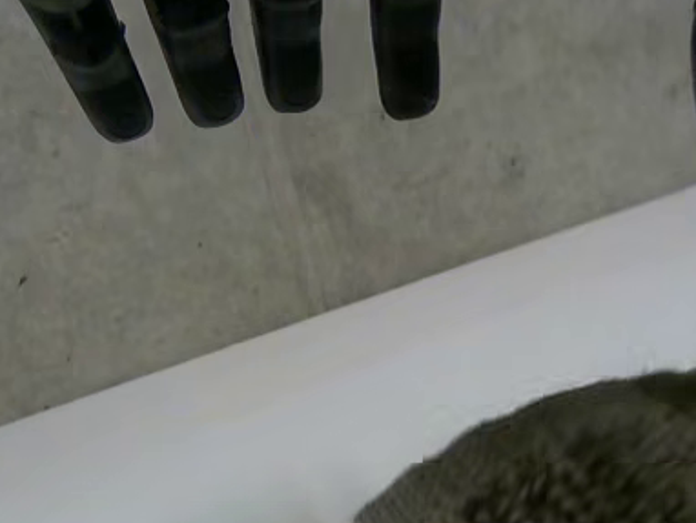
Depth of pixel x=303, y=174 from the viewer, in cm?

61.2 cm

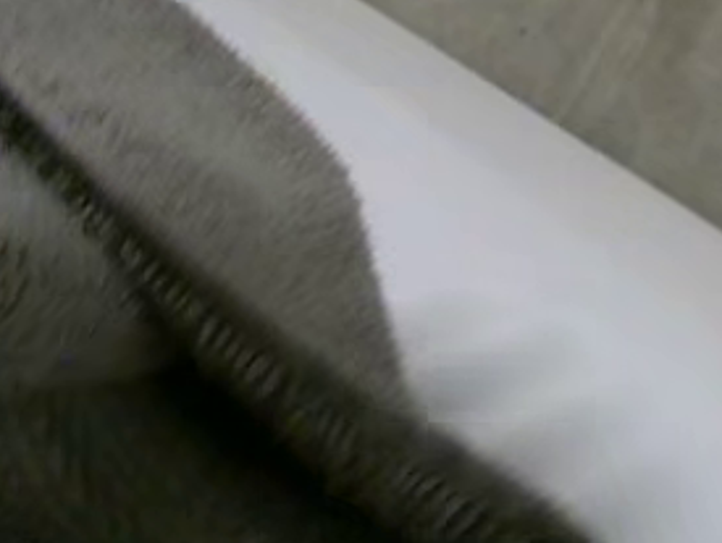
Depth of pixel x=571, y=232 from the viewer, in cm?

46.8 cm

